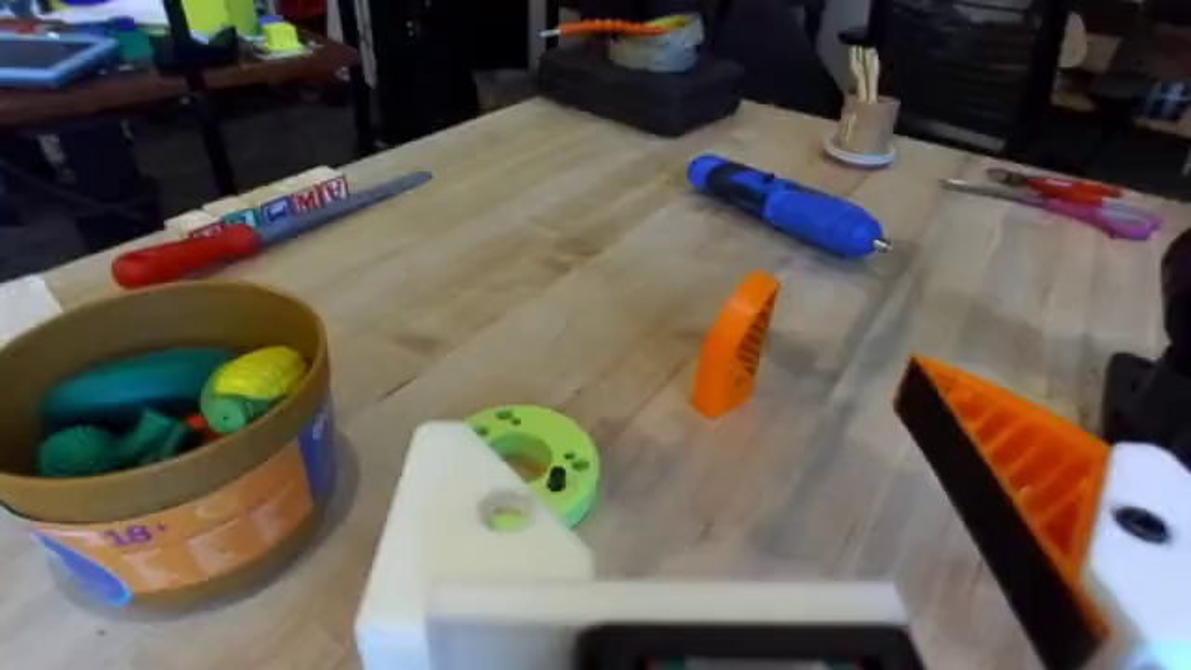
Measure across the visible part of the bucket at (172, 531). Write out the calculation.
Actual size ≈ 15.3 cm
Opposite edges: (167, 287), (167, 607)
Size in pixels = 607 - 287 = 320 px
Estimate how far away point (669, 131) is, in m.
0.822
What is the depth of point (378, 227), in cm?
61.0
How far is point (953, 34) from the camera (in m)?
1.521
